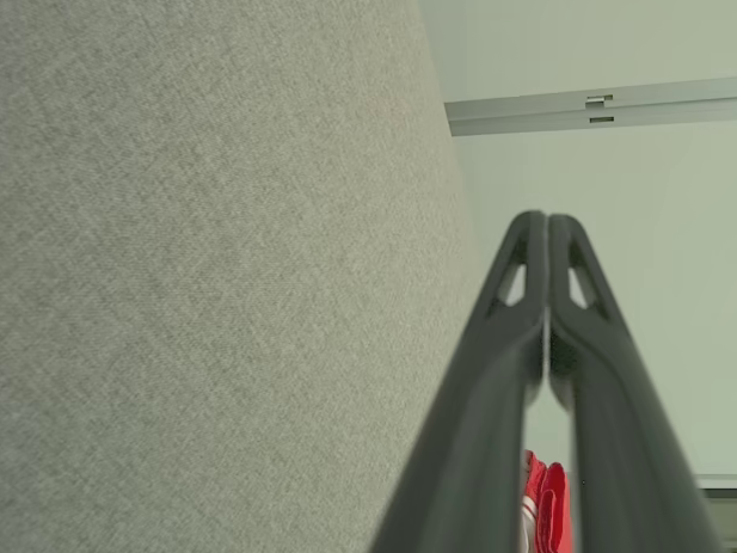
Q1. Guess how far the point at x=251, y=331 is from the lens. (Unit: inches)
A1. 8.4 inches

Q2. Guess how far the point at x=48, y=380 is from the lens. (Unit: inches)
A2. 6.1 inches

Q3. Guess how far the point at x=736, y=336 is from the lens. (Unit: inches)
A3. 35.2 inches

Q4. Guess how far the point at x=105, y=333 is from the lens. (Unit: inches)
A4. 6.6 inches

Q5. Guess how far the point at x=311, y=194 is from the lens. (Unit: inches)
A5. 9.4 inches

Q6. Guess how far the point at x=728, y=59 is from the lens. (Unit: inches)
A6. 23.7 inches

